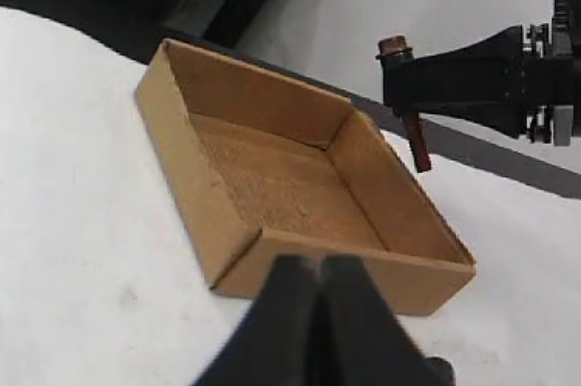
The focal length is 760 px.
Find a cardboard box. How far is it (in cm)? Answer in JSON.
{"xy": [275, 167], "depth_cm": 46.7}
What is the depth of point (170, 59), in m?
0.44
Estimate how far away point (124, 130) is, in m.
0.40
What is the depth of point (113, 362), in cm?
27.5
